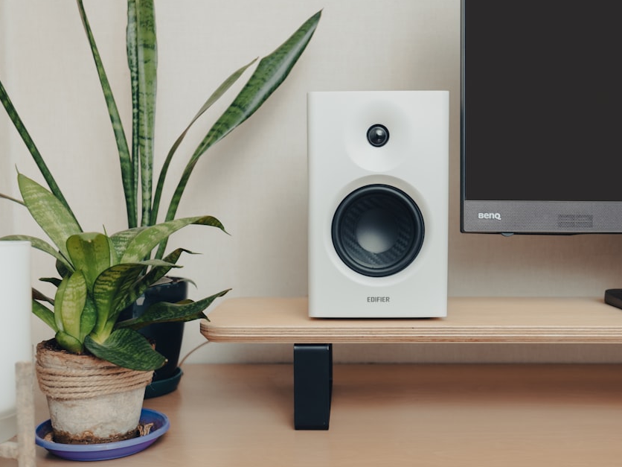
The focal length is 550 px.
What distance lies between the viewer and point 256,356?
0.96 meters

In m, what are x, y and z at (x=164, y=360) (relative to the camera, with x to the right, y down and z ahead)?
(-0.15, 0.13, 0.55)

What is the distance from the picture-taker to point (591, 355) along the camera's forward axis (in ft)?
3.08

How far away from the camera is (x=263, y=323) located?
2.15ft

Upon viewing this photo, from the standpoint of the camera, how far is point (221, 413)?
2.33 feet

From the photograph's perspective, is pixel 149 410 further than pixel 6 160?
No

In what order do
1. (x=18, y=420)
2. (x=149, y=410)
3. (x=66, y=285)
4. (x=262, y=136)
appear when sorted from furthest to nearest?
(x=262, y=136)
(x=149, y=410)
(x=66, y=285)
(x=18, y=420)

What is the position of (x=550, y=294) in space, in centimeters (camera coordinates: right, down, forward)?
(42, 11, 94)

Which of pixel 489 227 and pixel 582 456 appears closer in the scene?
pixel 582 456

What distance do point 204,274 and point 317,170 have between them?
383 mm

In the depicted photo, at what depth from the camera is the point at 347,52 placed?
0.94m

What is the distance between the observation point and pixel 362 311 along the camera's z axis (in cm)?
67

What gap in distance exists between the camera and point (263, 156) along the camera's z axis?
0.95 metres

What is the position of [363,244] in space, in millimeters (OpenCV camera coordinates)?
(67, 14, 698)

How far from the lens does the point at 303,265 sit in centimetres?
95

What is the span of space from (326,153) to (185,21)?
0.46m

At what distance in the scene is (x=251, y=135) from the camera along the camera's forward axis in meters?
0.95

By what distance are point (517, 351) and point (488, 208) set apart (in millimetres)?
318

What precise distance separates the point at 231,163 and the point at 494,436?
0.60 metres

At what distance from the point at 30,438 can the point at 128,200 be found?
402 millimetres

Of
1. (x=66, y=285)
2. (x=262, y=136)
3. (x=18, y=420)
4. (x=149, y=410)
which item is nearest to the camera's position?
(x=18, y=420)

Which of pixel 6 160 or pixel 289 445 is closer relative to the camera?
pixel 289 445

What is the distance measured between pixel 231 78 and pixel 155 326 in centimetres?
38
